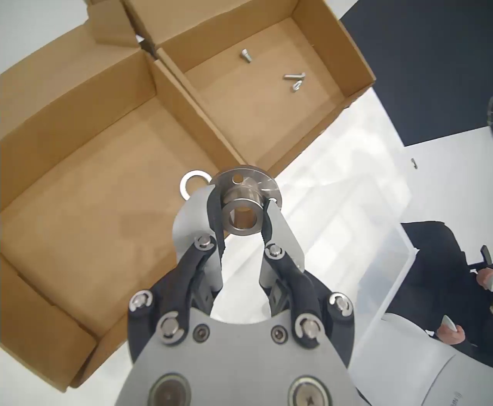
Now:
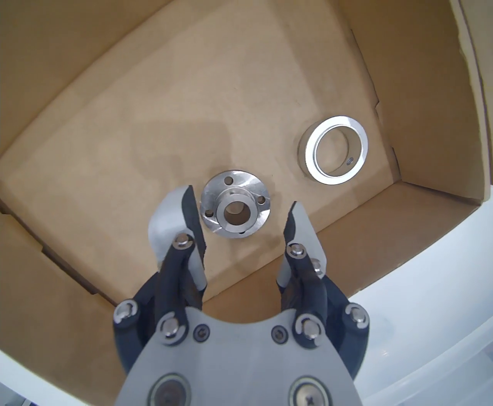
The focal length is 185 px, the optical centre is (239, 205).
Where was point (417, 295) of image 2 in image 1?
hidden
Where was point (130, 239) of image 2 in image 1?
[80, 258]
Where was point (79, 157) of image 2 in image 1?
[49, 210]
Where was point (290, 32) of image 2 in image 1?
[163, 138]
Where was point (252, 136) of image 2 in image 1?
[152, 186]
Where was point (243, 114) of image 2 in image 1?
[145, 177]
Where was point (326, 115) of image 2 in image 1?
[190, 171]
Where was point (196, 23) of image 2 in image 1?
[115, 139]
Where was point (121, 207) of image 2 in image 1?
[74, 237]
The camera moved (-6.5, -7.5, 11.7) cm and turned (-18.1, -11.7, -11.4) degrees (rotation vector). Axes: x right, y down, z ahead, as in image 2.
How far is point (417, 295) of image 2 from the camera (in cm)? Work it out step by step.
In image 1: hidden, so can't triangulate
Depth ≈ 22.0 cm
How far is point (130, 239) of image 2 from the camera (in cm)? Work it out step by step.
In image 1: (80, 258)
Lens distortion: too large to triangulate
Depth ≈ 15.1 cm
